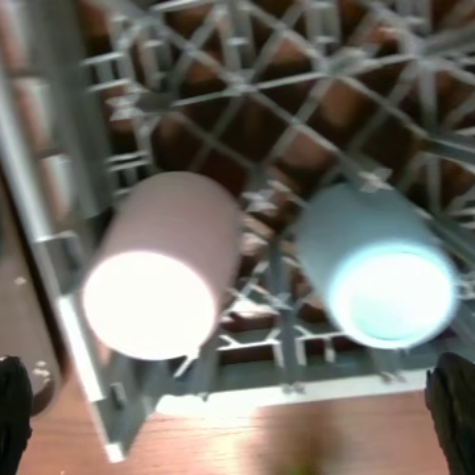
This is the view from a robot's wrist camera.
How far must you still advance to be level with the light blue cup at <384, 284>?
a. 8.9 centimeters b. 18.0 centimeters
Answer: a
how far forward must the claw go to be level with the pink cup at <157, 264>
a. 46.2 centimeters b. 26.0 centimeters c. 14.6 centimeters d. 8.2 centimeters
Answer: d
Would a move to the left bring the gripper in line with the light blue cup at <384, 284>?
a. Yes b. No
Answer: b
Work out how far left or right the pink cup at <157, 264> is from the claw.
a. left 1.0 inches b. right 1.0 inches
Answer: a
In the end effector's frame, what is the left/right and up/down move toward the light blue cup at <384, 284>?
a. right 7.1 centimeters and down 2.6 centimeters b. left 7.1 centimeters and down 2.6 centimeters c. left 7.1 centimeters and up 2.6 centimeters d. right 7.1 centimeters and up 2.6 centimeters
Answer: a
